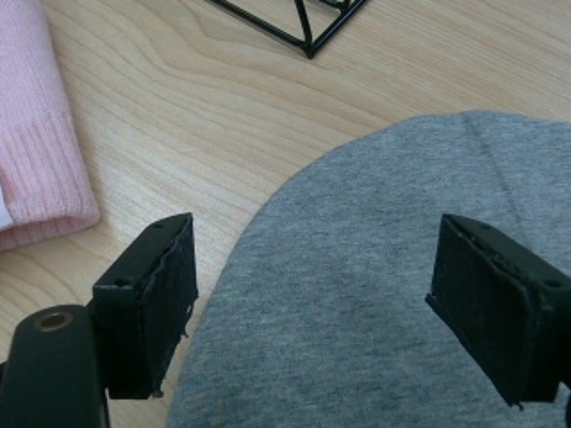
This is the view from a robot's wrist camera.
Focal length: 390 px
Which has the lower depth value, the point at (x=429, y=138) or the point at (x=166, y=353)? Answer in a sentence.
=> The nearer one is the point at (x=166, y=353).
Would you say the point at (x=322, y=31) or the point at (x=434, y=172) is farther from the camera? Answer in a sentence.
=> My answer is the point at (x=322, y=31).
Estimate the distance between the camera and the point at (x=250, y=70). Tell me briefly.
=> 0.17 meters, roughly.
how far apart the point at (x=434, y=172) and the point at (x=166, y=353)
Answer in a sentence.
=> It comes to 0.12 meters.
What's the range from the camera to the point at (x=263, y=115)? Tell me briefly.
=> Looks like 0.16 meters.
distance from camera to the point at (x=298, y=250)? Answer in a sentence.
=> It's about 0.14 meters away.
